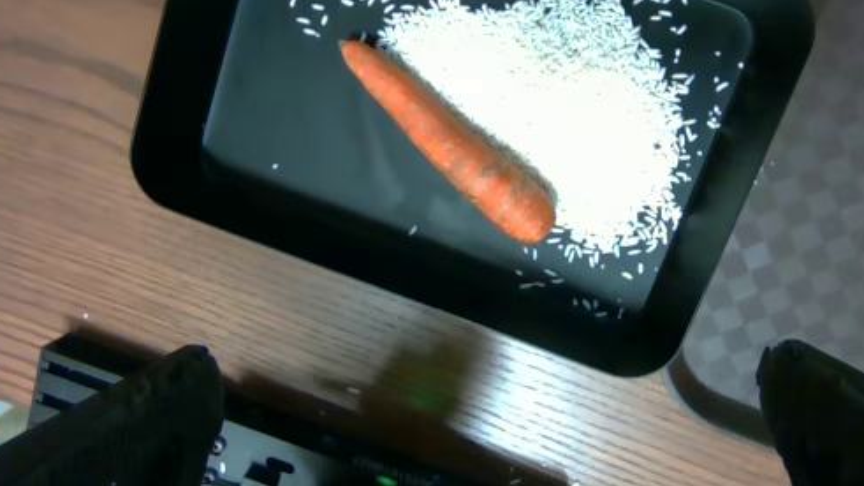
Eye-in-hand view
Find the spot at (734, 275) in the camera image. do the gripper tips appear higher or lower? lower
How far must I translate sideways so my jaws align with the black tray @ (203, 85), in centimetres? left by 14.4 cm
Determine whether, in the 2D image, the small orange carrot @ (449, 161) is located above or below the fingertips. above
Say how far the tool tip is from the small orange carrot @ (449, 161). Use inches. 7.1 in
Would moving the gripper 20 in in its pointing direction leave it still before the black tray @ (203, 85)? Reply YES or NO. NO
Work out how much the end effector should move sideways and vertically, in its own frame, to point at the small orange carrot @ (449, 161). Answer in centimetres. left by 1.7 cm and down by 4.2 cm
